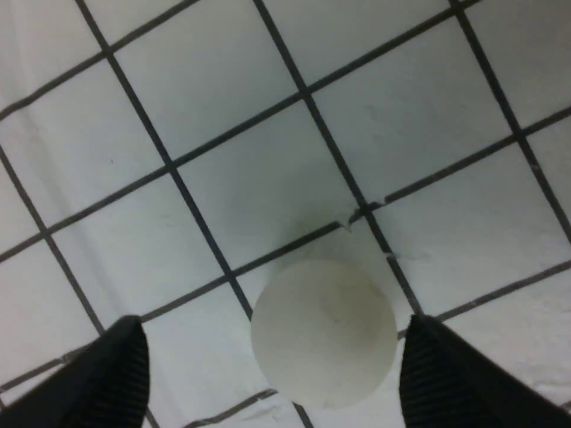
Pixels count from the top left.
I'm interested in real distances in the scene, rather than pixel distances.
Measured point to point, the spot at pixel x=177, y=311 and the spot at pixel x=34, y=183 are 2.5 in apart.
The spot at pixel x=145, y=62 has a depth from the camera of 6.5 in.
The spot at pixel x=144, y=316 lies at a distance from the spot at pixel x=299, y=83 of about 3.5 in.
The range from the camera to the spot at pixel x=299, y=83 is 6.3 in.
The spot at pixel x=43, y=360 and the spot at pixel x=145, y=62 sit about 4.2 in from each other.
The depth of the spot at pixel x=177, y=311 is 6.9 in.
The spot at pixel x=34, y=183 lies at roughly 6.8 in from the camera.
